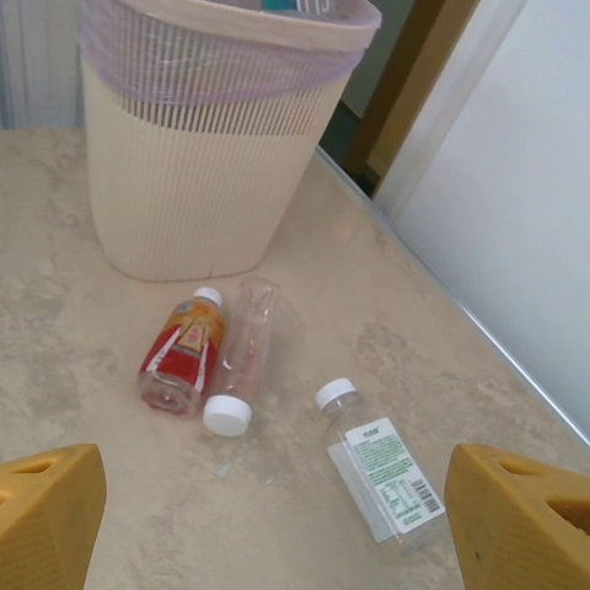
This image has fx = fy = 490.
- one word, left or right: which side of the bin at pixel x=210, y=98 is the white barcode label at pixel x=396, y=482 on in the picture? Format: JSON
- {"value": "right"}
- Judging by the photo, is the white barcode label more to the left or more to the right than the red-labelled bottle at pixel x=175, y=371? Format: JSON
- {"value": "right"}
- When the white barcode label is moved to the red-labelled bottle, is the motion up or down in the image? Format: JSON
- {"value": "up"}
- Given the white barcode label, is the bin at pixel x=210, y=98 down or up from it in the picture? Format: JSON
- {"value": "up"}
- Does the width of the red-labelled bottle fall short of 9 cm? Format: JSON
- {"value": true}
